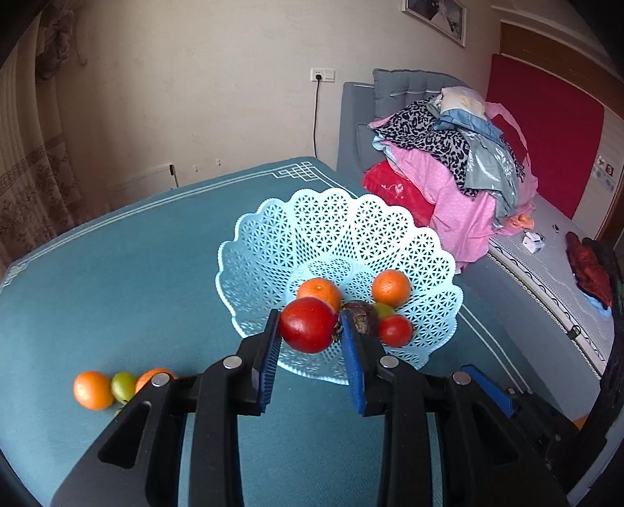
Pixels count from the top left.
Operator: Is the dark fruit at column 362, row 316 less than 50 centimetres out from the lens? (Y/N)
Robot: Y
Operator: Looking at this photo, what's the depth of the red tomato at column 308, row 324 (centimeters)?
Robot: Estimated at 10.7 centimetres.
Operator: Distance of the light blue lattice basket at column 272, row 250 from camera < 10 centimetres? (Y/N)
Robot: N
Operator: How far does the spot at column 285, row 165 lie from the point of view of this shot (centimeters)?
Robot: The depth is 46.2 centimetres.
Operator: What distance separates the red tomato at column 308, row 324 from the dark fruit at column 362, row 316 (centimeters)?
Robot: Straight line: 8.8 centimetres.
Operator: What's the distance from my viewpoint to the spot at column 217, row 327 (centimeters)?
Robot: Its depth is about 21.0 centimetres.
